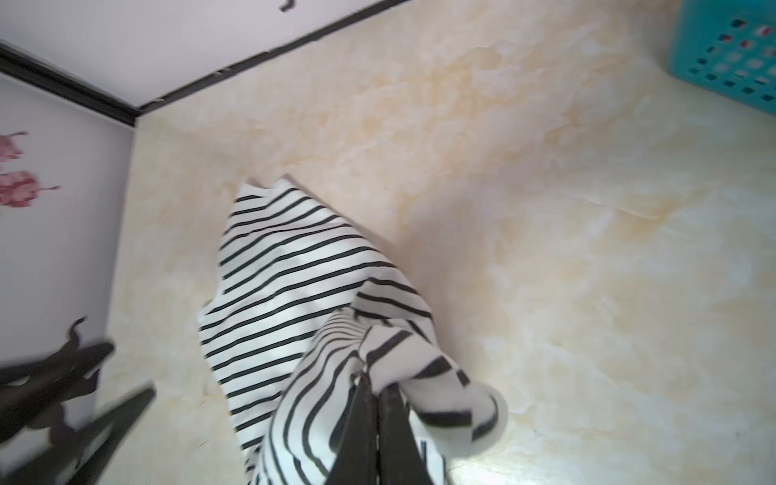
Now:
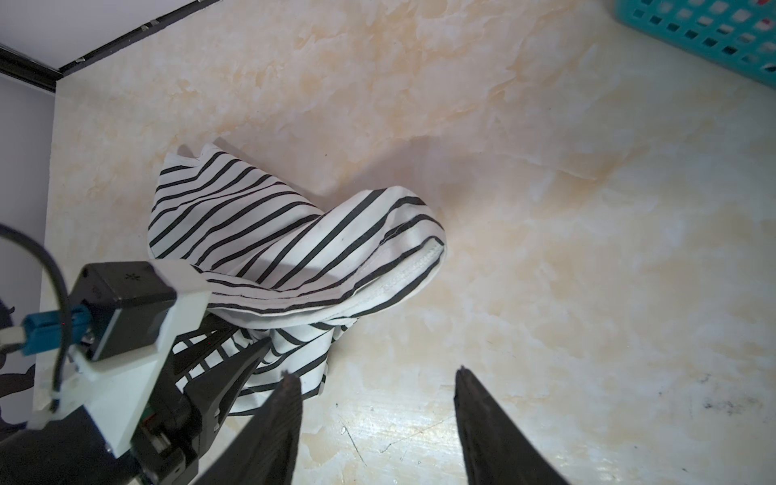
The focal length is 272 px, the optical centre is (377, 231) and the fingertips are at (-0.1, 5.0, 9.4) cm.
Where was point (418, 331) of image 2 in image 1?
[477, 357]
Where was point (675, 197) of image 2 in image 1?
[741, 238]
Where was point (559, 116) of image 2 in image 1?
[616, 159]
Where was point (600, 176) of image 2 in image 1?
[661, 216]
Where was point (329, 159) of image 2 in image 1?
[388, 192]
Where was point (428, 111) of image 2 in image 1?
[485, 152]
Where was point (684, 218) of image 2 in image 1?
[751, 259]
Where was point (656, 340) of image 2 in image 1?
[728, 379]
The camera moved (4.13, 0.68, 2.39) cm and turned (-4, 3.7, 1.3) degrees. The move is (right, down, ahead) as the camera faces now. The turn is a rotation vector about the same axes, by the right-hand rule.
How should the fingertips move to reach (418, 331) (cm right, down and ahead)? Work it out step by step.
In image 1: (477, 357)
Lens distortion: small
Without the rotation = (477, 357) rotated by (4, -3.7, -1.3) degrees = (457, 330)
Shift in x = 457 - 418 = 39 px
Pixels from centre = 457 - 377 = 80 px
Depth = (focal length * move right - pixels from centre * move ahead) / shift = (272 * 4.13 - 80 * 2.39) / 39 = (1123.36 - 191.2) / 39 = 932.16 / 39 = 23.9 cm
Right of the camera ≈ 3.5 cm
Down from the camera ≈ 8.2 cm
From the fingertips = (right, down, depth) - fingertips = (3.5, 8.2, 23.9) - (-0.1, 5.0, 9.4) = (3.6, 3.2, 14.5) cm
Between the fingers? no
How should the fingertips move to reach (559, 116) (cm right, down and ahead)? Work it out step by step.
In image 1: (616, 159)
Lens distortion: small
Without the rotation = (616, 159) rotated by (4, -3.7, -1.3) degrees = (589, 138)
Shift in x = 589 - 559 = 30 px
Pixels from centre = 589 - 377 = 212 px
Depth = (focal length * move right - pixels from centre * move ahead) / shift = (272 * 4.13 - 212 * 2.39) / 30 = (1123.36 - 506.68) / 30 = 616.68 / 30 = 20.6 cm
Right of the camera ≈ 13.8 cm
Down from the camera ≈ -8.2 cm
From the fingertips = (right, down, depth) - fingertips = (13.8, -8.2, 20.6) - (-0.1, 5.0, 9.4) = (13.9, -13.2, 11.2) cm
Between the fingers? no
